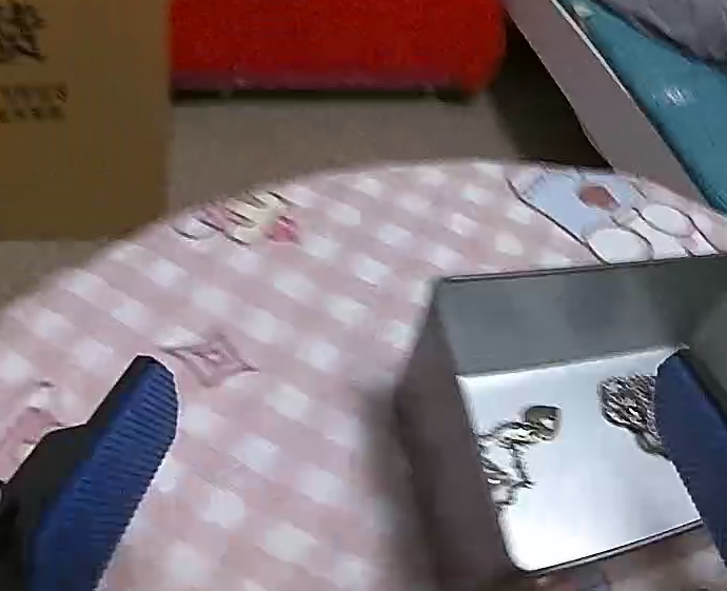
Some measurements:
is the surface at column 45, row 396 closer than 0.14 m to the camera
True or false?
false
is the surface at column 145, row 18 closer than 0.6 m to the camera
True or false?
false
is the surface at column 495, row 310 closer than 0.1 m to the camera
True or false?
false
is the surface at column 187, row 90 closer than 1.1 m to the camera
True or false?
false
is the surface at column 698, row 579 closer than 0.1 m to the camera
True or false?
false
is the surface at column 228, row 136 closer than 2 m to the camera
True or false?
true
